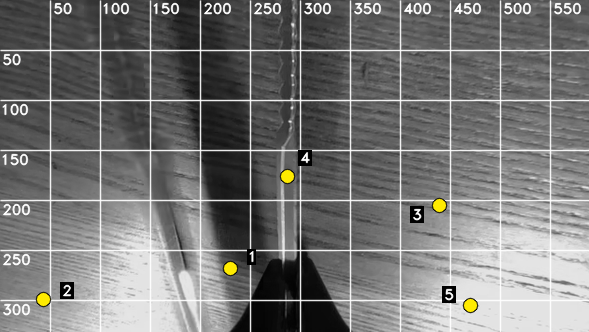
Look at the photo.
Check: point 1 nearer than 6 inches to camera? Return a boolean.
True
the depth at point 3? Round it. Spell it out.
Three inches
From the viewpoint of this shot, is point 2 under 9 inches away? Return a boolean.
True
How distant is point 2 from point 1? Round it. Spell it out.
Three inches
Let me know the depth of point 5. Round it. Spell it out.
Four inches
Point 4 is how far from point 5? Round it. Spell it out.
Three inches
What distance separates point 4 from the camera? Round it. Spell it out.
Three inches
